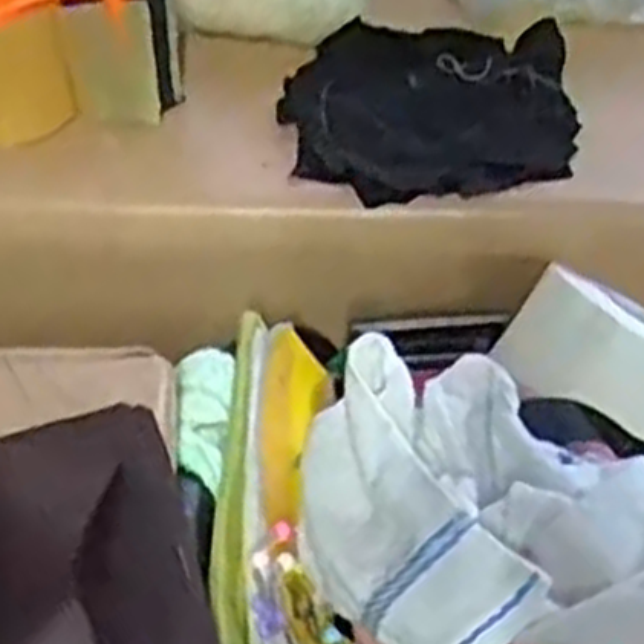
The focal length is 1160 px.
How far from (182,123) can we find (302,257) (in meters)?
0.12

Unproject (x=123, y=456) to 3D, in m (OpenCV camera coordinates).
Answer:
(-0.086, 0.058, 0.497)

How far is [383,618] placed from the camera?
0.47m

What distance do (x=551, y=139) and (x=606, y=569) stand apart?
32.7 cm

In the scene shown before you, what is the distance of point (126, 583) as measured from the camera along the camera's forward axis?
44.9 centimetres

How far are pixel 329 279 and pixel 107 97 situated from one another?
0.17 m

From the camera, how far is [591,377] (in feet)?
2.17

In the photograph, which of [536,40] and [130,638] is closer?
[130,638]

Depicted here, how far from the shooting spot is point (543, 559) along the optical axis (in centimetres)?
47.3

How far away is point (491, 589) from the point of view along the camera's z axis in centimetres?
45.4

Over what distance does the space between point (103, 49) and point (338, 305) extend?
0.680ft

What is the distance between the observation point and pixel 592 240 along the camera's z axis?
0.70 metres

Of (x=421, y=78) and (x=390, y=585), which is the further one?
(x=421, y=78)

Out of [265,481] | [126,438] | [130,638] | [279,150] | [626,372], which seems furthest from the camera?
[279,150]

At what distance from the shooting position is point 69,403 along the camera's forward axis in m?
0.53

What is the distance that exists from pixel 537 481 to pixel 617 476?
0.03 meters

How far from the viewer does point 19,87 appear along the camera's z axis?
2.329 ft

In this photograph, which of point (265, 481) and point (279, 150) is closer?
point (265, 481)

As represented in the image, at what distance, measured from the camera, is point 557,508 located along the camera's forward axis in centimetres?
48.1

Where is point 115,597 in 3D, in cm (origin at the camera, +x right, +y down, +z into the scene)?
(-8.0, 10.7, 44.5)

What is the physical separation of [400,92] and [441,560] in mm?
359

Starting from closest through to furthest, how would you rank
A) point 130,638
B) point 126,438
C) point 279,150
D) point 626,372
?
point 130,638 < point 126,438 < point 626,372 < point 279,150

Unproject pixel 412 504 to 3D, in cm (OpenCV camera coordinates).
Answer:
(3.8, 7.6, 48.1)
